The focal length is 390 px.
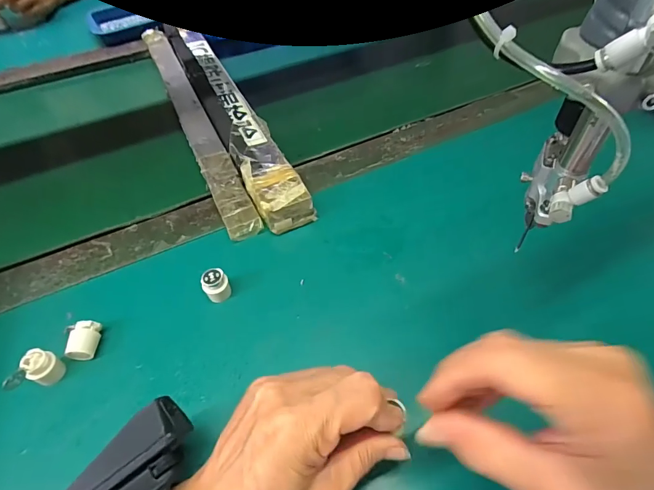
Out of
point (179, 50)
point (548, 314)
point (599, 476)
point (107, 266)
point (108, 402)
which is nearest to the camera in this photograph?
point (599, 476)

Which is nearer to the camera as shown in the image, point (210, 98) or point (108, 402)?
point (108, 402)

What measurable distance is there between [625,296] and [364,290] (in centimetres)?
21.4

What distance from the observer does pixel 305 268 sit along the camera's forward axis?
1.169 ft

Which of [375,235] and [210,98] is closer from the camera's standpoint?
[375,235]

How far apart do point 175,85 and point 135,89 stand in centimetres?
59.3

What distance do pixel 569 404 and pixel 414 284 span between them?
0.199m

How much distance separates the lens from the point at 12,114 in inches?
33.88

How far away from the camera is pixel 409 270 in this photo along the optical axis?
349 mm

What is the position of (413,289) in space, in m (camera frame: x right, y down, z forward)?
(0.075, 0.038, 0.338)

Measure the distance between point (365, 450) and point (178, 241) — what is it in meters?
0.267

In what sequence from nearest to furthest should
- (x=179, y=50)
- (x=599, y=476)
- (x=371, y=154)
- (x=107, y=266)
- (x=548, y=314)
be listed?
(x=599, y=476), (x=548, y=314), (x=107, y=266), (x=371, y=154), (x=179, y=50)

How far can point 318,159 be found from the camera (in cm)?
45.2

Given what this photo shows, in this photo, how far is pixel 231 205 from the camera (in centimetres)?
39.4

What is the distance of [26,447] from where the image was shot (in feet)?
0.889

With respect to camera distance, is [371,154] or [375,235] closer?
[375,235]

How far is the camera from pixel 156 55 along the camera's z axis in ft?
2.003

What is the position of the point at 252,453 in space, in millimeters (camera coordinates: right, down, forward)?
(-36, 100, 185)

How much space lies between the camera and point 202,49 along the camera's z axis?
58.8 cm

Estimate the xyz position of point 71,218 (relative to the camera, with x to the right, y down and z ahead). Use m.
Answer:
(-0.340, -0.036, 0.515)

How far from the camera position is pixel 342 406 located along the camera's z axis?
186 millimetres

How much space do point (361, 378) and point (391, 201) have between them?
236 mm

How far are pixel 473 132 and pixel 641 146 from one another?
0.182 m
